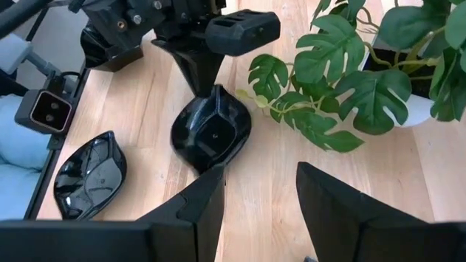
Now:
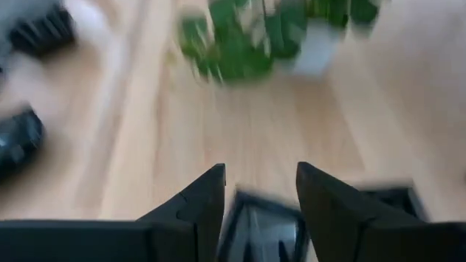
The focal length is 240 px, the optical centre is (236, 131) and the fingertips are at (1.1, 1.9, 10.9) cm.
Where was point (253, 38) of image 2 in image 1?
[339, 96]
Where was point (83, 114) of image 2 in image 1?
[155, 138]
